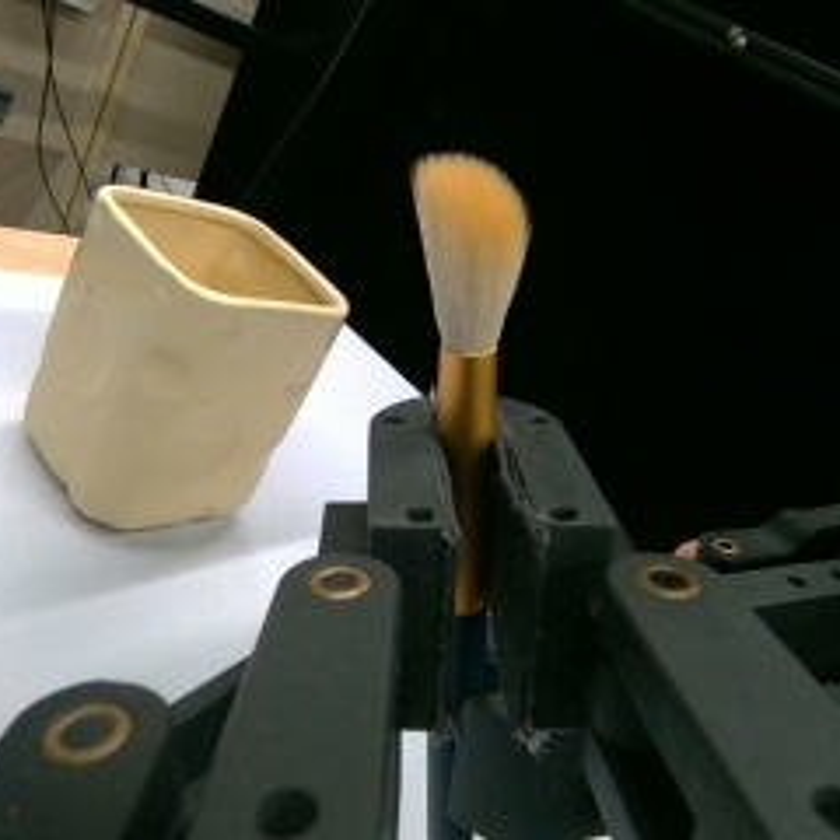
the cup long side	13.7 cm
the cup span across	9.6 cm
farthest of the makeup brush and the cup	The cup
